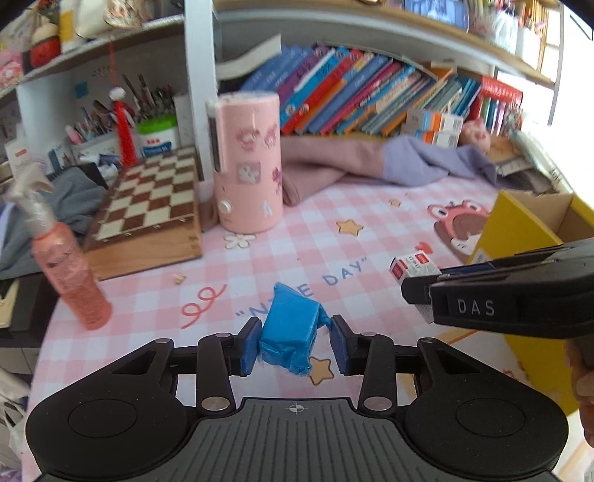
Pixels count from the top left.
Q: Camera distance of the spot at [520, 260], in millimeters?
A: 137 millimeters.
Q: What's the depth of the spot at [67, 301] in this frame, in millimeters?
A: 190 millimeters.
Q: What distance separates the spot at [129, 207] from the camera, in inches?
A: 12.1 inches.
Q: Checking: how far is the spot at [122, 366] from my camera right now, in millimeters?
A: 70 millimeters.
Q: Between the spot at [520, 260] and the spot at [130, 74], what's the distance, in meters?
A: 0.801 meters.
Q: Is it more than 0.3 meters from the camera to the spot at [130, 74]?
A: Yes.
